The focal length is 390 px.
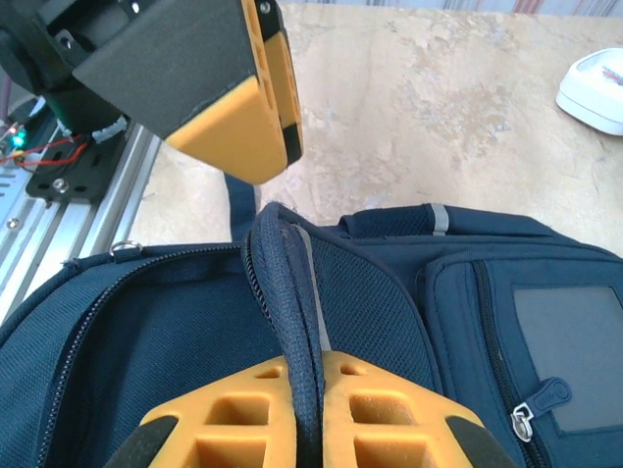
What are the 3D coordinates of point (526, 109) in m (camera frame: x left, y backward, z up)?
(-0.238, -0.425, 0.138)

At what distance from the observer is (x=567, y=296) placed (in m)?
0.240

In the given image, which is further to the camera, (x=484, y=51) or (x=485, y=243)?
(x=484, y=51)

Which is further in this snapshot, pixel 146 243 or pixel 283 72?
pixel 146 243

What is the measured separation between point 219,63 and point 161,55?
0.017 metres

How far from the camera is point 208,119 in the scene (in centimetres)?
11.9

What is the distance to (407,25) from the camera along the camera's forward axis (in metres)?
0.505

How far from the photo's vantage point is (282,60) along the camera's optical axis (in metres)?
0.188

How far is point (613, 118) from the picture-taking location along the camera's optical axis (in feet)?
1.254

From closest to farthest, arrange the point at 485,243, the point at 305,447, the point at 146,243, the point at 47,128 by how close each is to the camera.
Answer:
the point at 305,447
the point at 485,243
the point at 146,243
the point at 47,128

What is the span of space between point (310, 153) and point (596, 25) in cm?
44.0

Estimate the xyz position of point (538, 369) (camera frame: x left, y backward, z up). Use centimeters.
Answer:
(-12.4, -21.1, -7.4)

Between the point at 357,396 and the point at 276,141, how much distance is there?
90 millimetres

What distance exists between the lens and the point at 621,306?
0.244 meters

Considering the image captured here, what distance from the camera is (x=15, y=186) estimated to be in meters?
0.363

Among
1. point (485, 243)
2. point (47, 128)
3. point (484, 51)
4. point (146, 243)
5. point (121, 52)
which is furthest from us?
point (484, 51)

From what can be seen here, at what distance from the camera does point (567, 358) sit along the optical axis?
21.8 cm

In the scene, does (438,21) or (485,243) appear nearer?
(485,243)

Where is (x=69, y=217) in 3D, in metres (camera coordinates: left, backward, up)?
(0.220, -0.347, 0.015)

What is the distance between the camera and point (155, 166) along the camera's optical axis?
0.378 meters

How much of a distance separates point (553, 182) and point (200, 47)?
0.375 m

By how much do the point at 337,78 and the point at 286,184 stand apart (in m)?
0.165

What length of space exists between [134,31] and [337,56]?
1.317 ft
